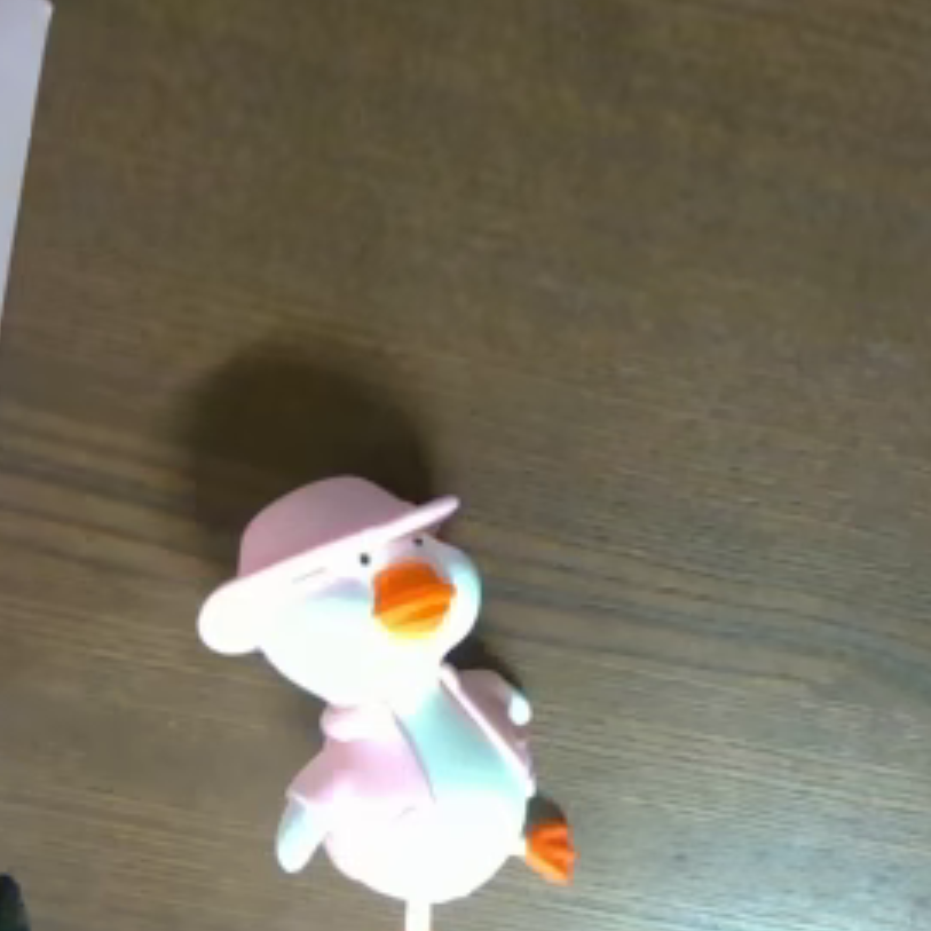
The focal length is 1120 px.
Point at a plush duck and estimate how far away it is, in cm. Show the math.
Location: (348, 602)
Edges: (303, 490), (444, 900)
Span in pixels = sqrt((444 - 303)^2 + (900 - 490)^2) = 434 px
Physical span ≈ 10.2 cm
Depth = focal length * physical span / span in pixels = 1120 * 10.2 / 434 = 26.3 cm
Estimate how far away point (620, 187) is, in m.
0.290
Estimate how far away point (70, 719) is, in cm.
29.6
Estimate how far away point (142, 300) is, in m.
0.284
